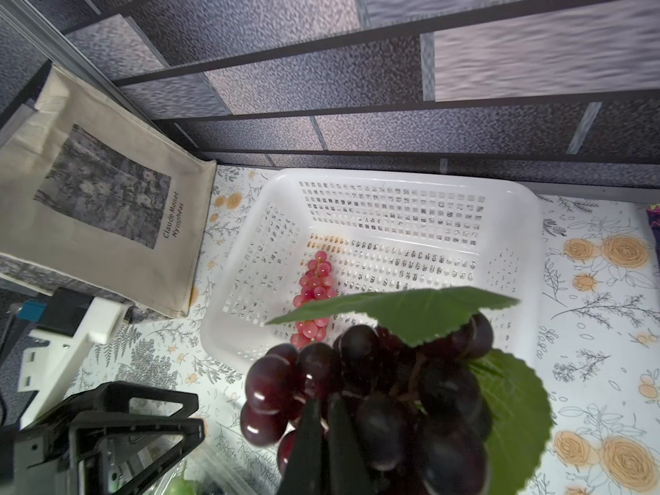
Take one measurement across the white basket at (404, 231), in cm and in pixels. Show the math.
Actual span ≈ 35.7 cm
Edges: (223, 269), (541, 269)
Span in pixels = 541 − 223 = 318 px
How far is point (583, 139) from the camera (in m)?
0.338
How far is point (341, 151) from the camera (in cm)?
51.0
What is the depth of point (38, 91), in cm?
51.2
